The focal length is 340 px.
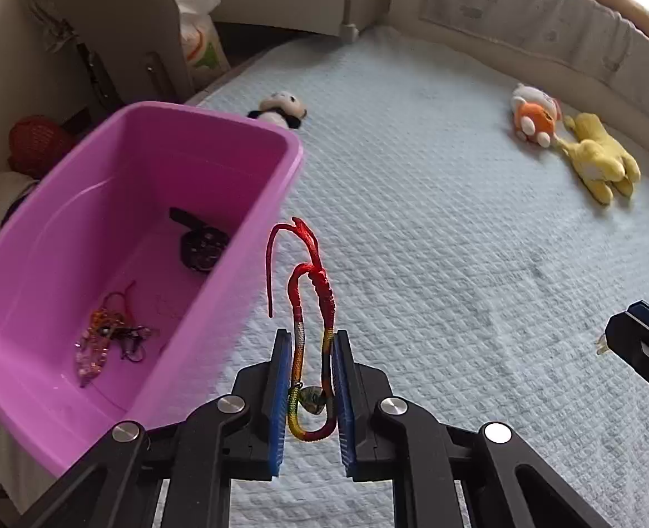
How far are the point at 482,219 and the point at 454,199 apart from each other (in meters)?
0.06

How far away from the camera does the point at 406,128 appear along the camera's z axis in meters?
0.64

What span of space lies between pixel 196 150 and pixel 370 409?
37.5 cm

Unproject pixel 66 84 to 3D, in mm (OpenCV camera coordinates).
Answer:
(-989, -686, 895)

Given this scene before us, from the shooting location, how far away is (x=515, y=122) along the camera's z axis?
682mm

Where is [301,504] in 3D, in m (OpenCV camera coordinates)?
(-0.021, 0.255, 0.296)

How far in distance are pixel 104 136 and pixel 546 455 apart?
682 mm

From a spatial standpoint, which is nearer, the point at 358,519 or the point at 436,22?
the point at 358,519

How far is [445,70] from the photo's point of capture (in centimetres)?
82.6

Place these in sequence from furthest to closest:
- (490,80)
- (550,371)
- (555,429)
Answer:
(490,80) → (550,371) → (555,429)

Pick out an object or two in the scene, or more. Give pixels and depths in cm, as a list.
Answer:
- pink tub (34, 327): 28.7 cm

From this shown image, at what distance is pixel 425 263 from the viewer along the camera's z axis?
1.553 ft

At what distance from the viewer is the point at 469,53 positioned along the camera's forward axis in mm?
929

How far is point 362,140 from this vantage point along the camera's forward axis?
0.60 metres

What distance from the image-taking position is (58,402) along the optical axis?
26.8cm

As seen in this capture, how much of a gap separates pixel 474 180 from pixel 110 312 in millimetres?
630

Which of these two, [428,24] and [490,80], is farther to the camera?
[428,24]

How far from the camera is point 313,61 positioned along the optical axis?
29.93 inches
